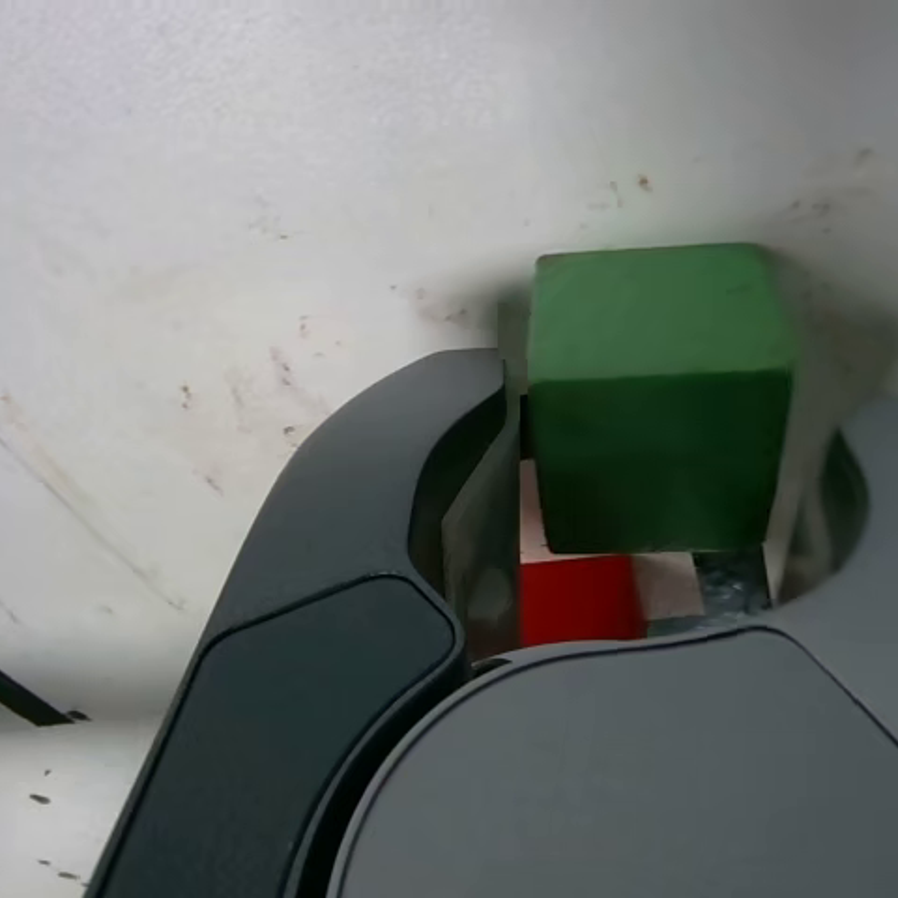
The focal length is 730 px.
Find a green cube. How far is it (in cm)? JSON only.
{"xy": [661, 354], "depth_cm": 10.3}
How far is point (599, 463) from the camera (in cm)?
10.9
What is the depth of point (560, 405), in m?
0.10
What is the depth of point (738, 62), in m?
0.10
